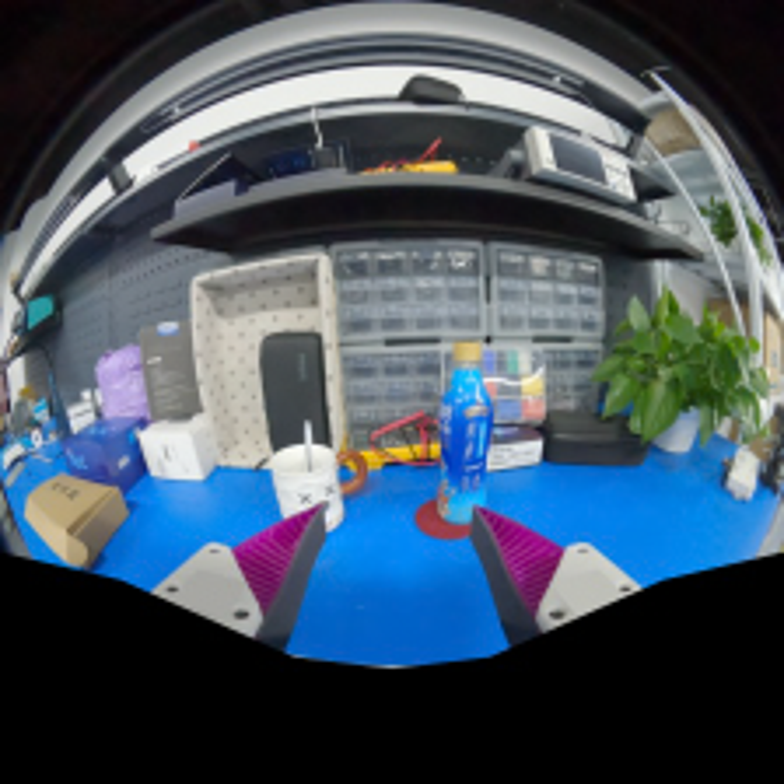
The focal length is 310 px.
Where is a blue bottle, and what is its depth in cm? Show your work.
Location: (463, 425)
Edges: (442, 435), (488, 435)
Size in the image = 488 − 442 = 46 px
Actual size ≈ 5.0 cm
Distance = focal length × actual size ÷ size in the image = 310 × 5.0 ÷ 46 = 33.7 cm
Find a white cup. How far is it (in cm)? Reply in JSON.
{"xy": [306, 481], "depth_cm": 31.4}
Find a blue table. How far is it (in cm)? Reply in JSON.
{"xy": [393, 589], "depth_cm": 26.1}
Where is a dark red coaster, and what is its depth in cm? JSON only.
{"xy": [435, 523], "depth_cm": 35.9}
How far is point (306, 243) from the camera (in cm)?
65.1
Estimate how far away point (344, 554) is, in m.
0.311
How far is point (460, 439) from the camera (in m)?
0.320
